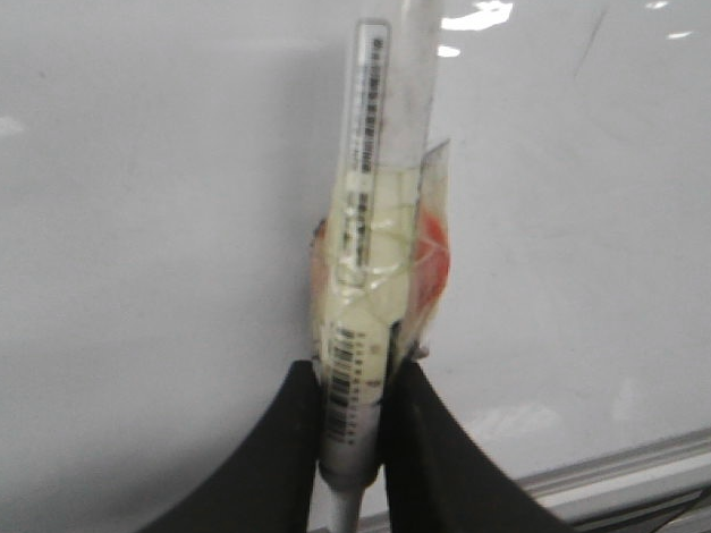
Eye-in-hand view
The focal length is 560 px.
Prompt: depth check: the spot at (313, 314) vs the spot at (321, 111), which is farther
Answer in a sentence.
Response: Of the spot at (313, 314) and the spot at (321, 111), the one farther from the camera is the spot at (321, 111).

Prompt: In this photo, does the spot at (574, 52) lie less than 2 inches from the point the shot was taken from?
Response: nope

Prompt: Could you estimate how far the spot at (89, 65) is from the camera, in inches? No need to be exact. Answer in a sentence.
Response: From the viewpoint of this photo, the spot at (89, 65) is 5 inches away.

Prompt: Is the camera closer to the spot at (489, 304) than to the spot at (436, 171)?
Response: nope

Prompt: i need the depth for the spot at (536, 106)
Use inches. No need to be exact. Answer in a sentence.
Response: From the viewpoint of this photo, the spot at (536, 106) is 5 inches away.

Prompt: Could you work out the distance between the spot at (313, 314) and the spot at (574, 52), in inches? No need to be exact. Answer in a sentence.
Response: Between the spot at (313, 314) and the spot at (574, 52), the distance is 4 inches.

